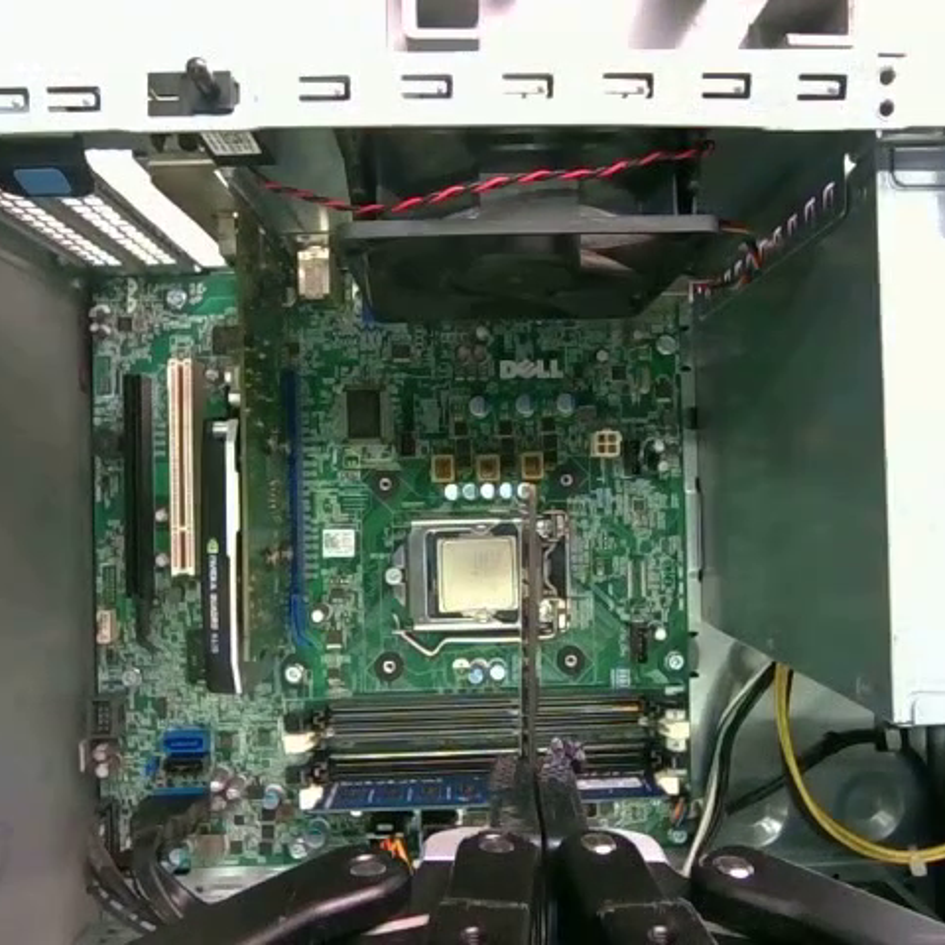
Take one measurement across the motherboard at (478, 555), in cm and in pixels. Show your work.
True size: about 24.4 cm
Endpoints: (96, 546), (686, 560)
Size in the image = sqrt((686 - 96)^2 + (560 - 546)^2) = 590 px
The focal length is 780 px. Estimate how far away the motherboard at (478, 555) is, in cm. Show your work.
Depth = focal length * true size / size in the image = 780 * 24.4 / 590 = 32.3 cm
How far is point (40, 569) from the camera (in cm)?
28.4
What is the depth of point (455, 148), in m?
0.179
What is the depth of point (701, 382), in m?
0.327
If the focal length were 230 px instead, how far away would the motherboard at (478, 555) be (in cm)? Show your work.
Depth = focal length * true size / size in the image = 230 * 24.4 / 590 = 9.5 cm
